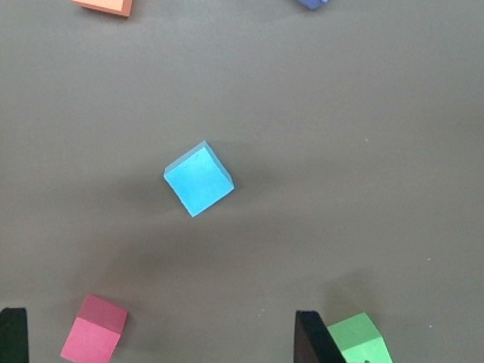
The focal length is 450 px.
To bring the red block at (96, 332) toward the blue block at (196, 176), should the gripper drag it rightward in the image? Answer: Yes
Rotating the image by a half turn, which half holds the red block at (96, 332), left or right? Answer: Right
